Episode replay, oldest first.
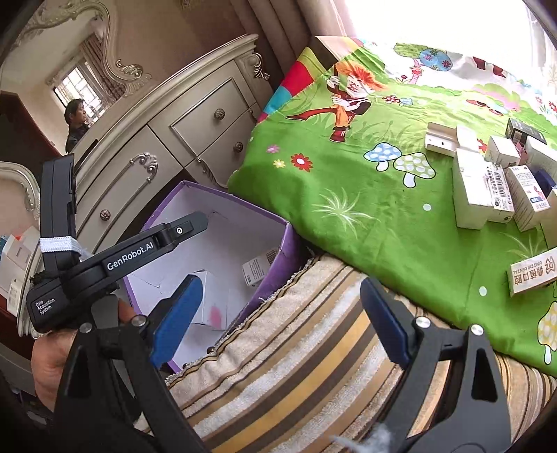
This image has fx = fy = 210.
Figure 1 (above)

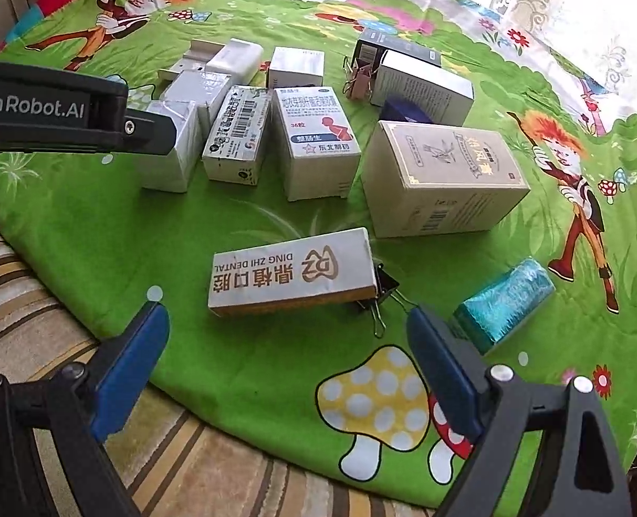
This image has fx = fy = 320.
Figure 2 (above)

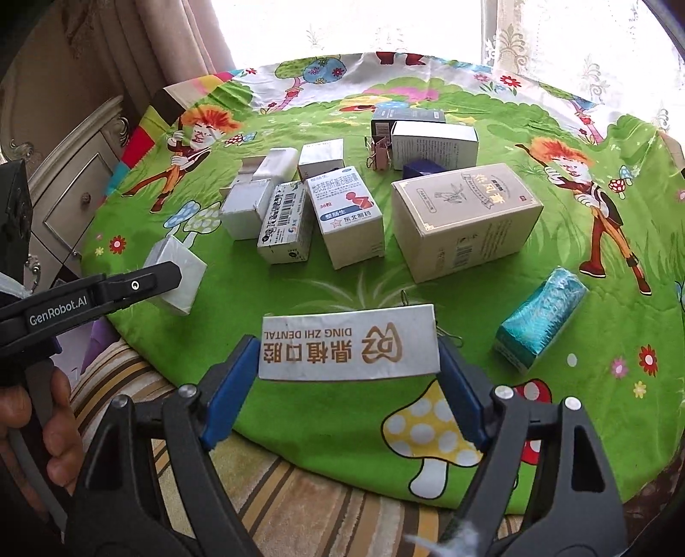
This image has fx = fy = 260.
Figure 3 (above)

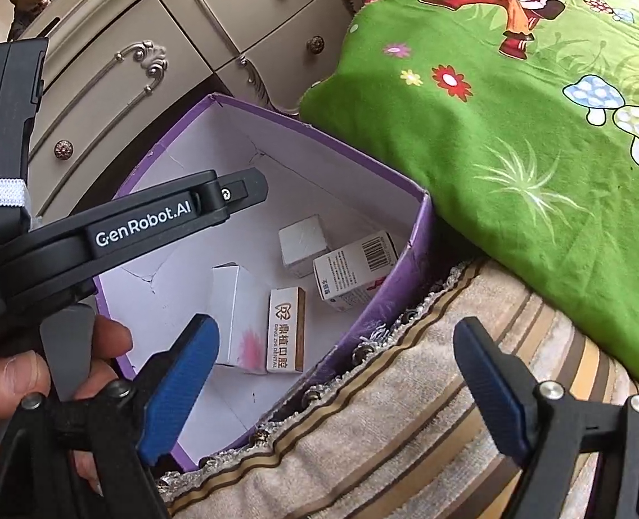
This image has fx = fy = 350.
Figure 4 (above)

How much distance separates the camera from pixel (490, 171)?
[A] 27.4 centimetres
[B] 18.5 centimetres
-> B
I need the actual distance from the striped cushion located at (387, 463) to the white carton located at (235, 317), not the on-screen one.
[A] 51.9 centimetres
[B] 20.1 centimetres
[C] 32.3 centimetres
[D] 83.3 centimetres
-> B
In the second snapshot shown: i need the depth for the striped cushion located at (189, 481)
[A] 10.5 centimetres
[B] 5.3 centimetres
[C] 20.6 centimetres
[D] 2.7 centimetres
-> A
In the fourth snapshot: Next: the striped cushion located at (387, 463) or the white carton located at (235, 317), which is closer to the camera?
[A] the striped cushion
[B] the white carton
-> A
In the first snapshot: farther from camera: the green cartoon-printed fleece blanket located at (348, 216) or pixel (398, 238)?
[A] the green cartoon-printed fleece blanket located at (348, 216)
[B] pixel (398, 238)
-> A
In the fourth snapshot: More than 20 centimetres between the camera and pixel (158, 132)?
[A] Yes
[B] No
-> A
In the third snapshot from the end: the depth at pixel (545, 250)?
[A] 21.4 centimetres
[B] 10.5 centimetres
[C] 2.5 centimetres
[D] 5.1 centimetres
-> A
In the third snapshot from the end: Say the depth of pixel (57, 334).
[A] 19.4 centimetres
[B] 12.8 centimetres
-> B
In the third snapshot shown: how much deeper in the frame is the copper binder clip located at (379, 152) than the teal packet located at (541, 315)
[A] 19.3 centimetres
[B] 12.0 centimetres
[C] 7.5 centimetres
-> B
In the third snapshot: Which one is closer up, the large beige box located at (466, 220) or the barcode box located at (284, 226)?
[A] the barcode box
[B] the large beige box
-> B
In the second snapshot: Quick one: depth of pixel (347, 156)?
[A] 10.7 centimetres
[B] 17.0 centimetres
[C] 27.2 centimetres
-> B
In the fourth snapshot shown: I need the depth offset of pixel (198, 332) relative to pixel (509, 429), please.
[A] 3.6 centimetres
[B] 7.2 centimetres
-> A
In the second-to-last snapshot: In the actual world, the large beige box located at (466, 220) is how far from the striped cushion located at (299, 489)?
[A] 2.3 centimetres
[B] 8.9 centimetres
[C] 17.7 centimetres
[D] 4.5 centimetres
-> C
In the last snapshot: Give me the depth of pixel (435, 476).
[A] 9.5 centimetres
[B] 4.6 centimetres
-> A
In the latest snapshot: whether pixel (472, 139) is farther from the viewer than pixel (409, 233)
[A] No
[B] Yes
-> A
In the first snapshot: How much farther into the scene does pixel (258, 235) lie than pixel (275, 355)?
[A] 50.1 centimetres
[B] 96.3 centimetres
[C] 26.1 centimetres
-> C
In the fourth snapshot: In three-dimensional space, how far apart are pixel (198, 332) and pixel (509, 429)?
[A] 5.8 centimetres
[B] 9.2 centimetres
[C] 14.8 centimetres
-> B
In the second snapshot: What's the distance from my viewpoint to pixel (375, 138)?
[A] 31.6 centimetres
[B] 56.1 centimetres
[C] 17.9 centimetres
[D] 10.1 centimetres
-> C
